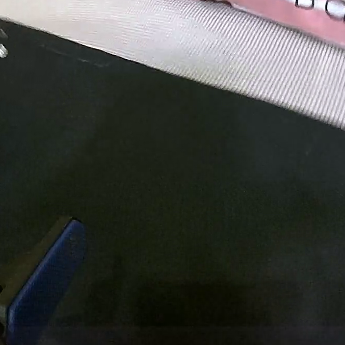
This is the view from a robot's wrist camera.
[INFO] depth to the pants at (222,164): 20 cm
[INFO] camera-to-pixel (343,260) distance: 16 cm
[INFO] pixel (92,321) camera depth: 17 cm
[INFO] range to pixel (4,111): 25 cm
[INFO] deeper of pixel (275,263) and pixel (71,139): pixel (71,139)
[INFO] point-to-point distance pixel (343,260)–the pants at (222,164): 10 cm
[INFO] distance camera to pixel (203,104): 22 cm
